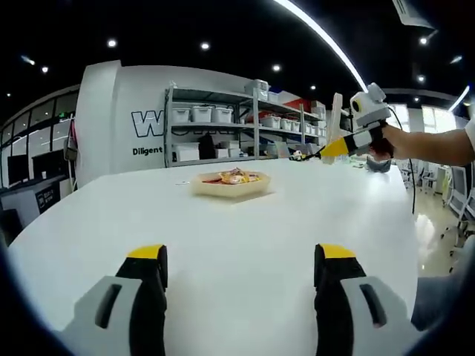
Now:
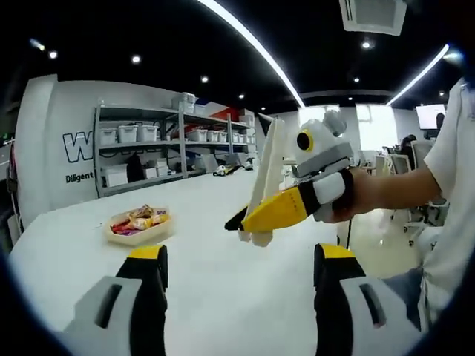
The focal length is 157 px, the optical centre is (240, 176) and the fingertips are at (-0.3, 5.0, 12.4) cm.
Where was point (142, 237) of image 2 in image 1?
[241, 191]
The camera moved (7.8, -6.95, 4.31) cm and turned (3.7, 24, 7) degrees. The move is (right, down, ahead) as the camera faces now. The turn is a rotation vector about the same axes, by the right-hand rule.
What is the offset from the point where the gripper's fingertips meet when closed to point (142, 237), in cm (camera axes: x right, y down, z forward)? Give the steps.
Same point in image 1: (241, 191)
Lens distortion: too large to triangulate
Estimated depth ~ 26.3 cm
Right of the camera ~ -20.5 cm
Down from the camera ~ 12.8 cm
Offset = (right, down, depth) - fingertips = (-20.5, 12.8, 26.3) - (-0.3, 5.0, 12.4) = (-20.2, 7.8, 13.9) cm
Is that point where the fingertips would close? no
